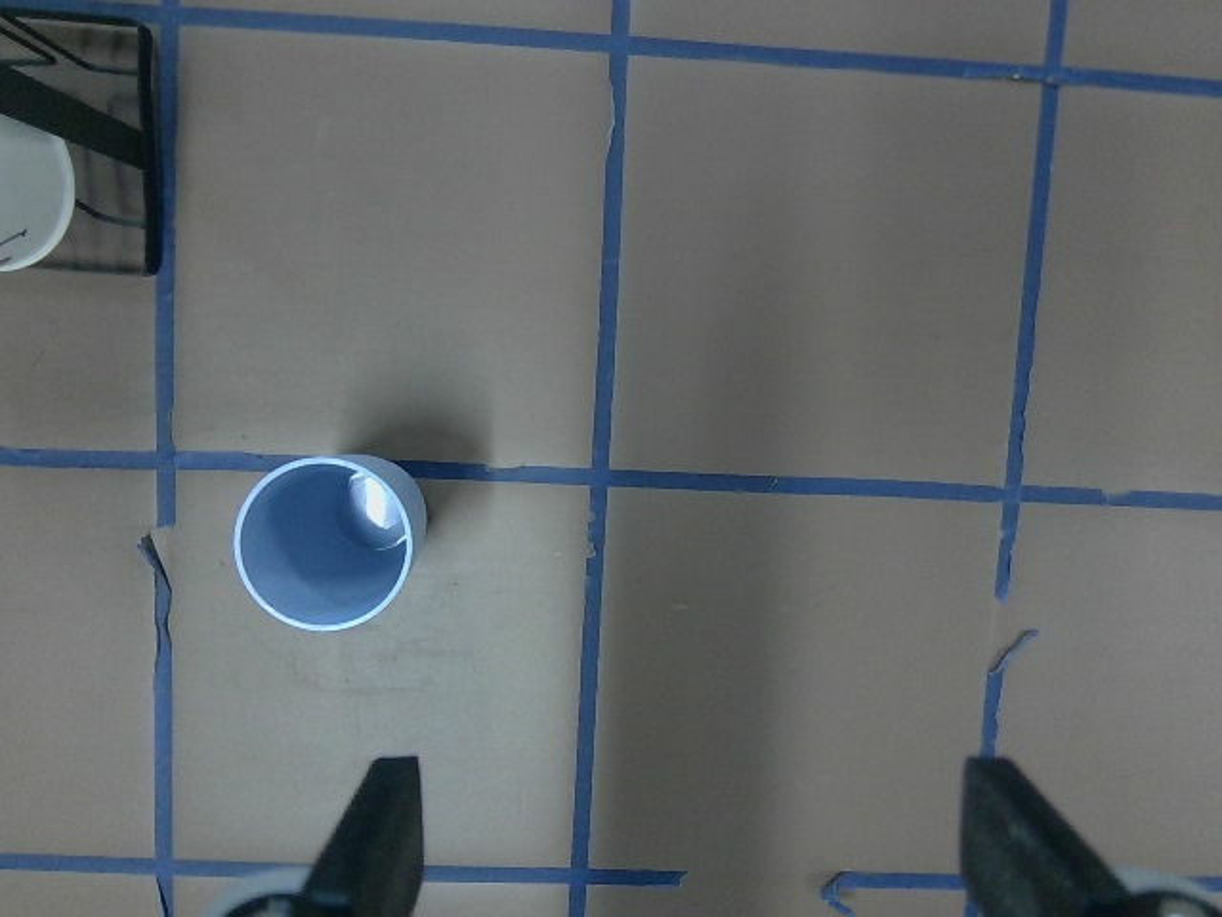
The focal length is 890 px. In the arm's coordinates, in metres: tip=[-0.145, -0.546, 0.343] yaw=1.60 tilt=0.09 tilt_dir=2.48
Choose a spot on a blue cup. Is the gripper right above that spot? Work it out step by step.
Blue cup: pixel (329, 533)
Going straight down, the gripper lands at: (607, 537)
Error right in the image ≈ -0.154 m
Error up in the image ≈ 0.007 m
Image right, in the arm's axes = (cos(yaw), sin(yaw)) = (cos(1.60), sin(1.60)) = (-0.029, 1.000)
Image up, in the arm's axes = (-sin(yaw), cos(yaw)) = (-1.000, -0.029)
Move = error right × image right + error up × image up = -0.154 × (-0.029, 1.000) + 0.007 × (-1.000, -0.029) = (-0.003, -0.154) m
Target = tip + move = (-0.145, -0.546) + (-0.003, -0.154) = (-0.148, -0.700) m
Distance to move = √((-0.003)² + (-0.154)²) = 0.154 m
Lined up (within 0.02 m)? 0.154 ≥ 0.02, so no
